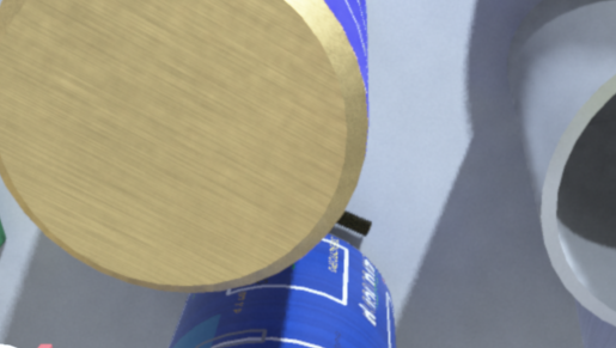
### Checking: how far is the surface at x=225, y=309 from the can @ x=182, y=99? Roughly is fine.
97 millimetres

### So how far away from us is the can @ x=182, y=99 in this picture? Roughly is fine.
151 millimetres

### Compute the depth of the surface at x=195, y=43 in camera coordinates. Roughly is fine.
147 millimetres

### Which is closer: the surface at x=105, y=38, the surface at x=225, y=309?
the surface at x=105, y=38

